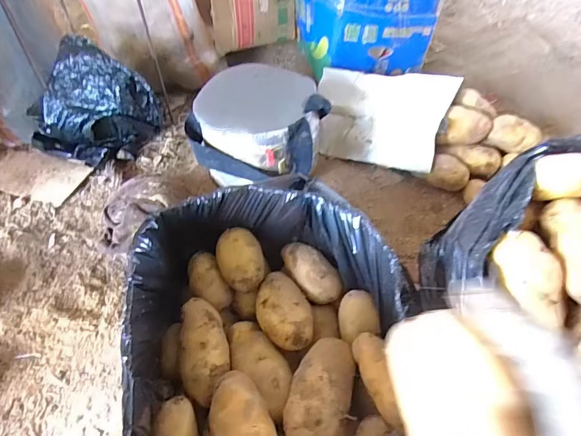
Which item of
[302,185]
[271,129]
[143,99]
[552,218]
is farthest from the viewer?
[143,99]

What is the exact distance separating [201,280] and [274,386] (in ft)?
0.60

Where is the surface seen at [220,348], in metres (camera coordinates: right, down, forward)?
(-0.091, 0.168, 0.519)

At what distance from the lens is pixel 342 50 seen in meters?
1.04

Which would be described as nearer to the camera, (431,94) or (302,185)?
(302,185)

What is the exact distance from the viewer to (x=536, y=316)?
413 millimetres

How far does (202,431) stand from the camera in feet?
1.63

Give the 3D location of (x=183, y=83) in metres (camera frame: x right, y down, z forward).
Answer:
(-0.291, -0.367, 1.097)

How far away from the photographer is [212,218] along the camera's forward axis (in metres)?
0.59

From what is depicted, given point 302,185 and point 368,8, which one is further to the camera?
point 368,8

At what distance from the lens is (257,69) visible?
0.89 metres

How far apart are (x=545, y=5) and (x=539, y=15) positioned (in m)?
0.10

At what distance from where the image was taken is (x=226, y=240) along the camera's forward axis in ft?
1.97

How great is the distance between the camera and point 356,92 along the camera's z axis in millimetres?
1009

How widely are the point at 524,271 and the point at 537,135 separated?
0.61m

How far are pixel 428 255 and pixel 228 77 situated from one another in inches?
22.35

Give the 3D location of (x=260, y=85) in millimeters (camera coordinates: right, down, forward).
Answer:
(-63, -277, 843)

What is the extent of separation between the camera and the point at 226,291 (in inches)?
23.23

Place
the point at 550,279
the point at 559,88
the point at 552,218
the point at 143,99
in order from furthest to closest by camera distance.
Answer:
the point at 559,88 > the point at 143,99 > the point at 552,218 > the point at 550,279

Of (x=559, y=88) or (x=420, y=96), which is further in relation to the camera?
(x=559, y=88)

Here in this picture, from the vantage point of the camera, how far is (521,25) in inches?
56.53

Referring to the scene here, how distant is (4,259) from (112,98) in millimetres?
402

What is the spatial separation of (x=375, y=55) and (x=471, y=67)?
360mm
